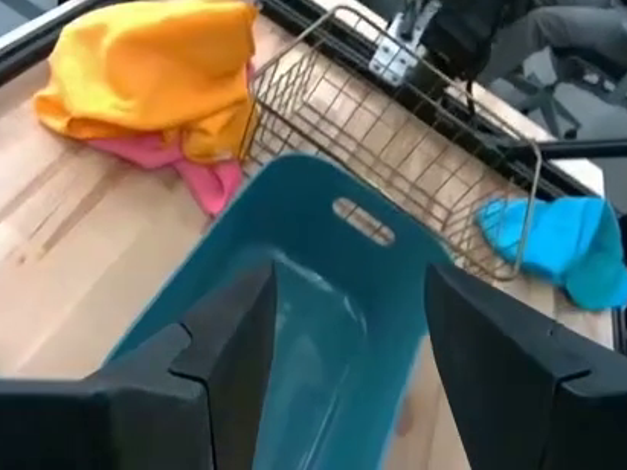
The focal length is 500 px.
- Which border of the image, right or left, is nearer to the turquoise towel at pixel (574, 247)?
= right
- Splitting the photo down the middle, which half would be wrong to throw away if the cloth at pixel (147, 60) is needed, right or left?
= left
